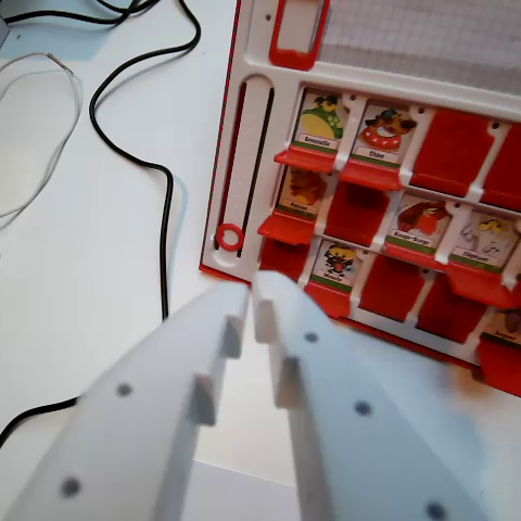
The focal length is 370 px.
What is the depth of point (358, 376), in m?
0.070
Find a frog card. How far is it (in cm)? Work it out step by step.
Pixel: (322, 118)
Endpoints: (300, 115), (344, 126)
Apparent size = sqrt((344 - 300)^2 + (126 - 115)^2) = 45 px
Actual size ≈ 2.4 cm
Depth = focal length * actual size / apparent size = 370 * 2.4 / 45 = 19.7 cm
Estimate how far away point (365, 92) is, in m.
0.178
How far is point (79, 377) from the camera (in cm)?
25.7
